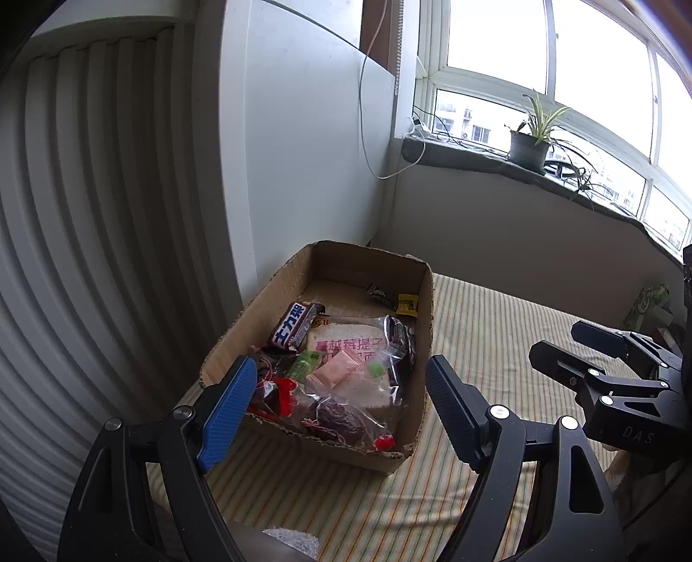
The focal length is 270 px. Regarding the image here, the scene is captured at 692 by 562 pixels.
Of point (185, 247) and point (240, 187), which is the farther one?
point (185, 247)

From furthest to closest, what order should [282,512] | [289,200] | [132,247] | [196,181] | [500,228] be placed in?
[500,228], [289,200], [132,247], [196,181], [282,512]

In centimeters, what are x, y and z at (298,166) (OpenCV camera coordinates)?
(-5.8, -16.5, 33.6)

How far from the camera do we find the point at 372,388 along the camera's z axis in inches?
8.14

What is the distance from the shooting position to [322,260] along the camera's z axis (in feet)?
1.246

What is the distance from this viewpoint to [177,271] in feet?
1.069

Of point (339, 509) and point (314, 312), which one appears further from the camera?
point (314, 312)

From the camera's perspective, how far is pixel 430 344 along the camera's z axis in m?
0.219

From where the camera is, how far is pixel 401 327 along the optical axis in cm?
27.2

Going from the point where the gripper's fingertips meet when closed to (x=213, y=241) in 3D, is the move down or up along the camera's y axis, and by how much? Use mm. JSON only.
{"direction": "up", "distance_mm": 83}

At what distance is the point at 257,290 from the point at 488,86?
1539mm

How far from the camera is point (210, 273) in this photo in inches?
11.47

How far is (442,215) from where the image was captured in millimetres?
765

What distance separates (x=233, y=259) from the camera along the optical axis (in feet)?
0.853

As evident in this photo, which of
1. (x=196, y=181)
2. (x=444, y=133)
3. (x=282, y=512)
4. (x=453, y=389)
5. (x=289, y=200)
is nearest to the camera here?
(x=453, y=389)

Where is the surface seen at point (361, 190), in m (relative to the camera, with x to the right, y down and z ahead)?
(0.049, -0.228, 0.602)

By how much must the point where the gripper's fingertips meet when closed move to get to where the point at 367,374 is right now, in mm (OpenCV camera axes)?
(22, 38, 82)

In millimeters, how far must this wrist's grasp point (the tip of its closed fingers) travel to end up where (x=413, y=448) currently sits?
83

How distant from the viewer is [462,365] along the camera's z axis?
10.95 inches

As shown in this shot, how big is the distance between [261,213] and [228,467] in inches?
10.52

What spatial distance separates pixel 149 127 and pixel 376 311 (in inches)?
14.62

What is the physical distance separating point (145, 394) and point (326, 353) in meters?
0.321

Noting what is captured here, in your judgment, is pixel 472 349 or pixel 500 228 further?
pixel 500 228

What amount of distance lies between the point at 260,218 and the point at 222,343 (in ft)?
0.516

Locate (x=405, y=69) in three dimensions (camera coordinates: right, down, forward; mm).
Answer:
(208, -701, 625)

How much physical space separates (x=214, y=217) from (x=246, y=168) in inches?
2.40

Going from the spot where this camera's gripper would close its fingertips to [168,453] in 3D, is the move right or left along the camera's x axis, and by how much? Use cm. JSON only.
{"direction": "left", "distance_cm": 4.7}
